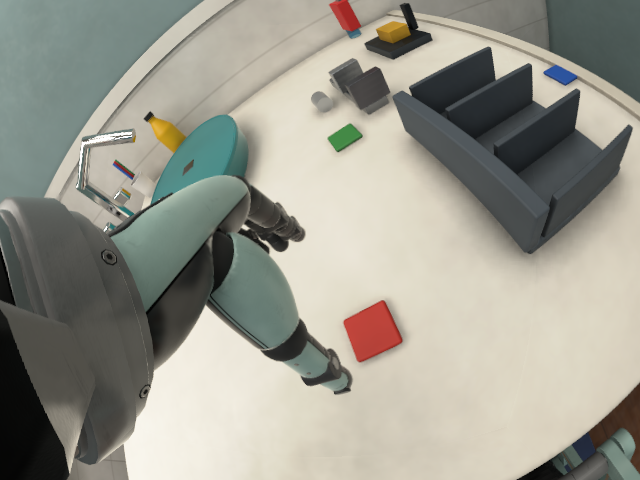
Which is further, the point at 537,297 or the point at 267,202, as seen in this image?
the point at 537,297

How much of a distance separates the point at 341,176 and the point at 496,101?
0.264 metres

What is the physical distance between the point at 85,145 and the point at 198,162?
0.999 feet

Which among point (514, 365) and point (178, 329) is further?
point (514, 365)

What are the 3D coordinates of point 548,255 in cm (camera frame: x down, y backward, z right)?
(1.7, -22.6, 24.6)

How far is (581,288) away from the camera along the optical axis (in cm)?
19.0

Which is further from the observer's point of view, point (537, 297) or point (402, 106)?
point (402, 106)

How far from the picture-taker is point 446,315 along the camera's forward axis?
0.260 meters

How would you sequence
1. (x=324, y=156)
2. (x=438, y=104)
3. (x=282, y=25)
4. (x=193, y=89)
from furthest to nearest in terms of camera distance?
(x=193, y=89) → (x=282, y=25) → (x=324, y=156) → (x=438, y=104)

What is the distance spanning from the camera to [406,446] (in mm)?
210

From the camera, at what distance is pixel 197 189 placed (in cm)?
9.6

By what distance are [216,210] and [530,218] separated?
23.6 centimetres

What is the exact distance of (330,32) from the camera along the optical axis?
763 millimetres

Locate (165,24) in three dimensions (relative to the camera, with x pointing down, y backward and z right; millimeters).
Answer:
(-666, -574, -478)

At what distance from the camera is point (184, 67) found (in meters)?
0.704

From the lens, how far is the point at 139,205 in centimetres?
101.0

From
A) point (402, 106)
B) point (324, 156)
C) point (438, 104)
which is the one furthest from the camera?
point (324, 156)

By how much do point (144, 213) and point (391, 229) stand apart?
30.5 centimetres

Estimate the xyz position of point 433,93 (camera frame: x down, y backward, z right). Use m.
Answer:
(-0.216, -0.345, 0.168)

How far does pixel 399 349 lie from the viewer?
0.267 metres

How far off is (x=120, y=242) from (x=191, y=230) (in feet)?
0.071

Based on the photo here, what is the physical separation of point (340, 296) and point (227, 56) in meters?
0.844

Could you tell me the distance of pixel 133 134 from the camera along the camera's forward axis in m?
0.517
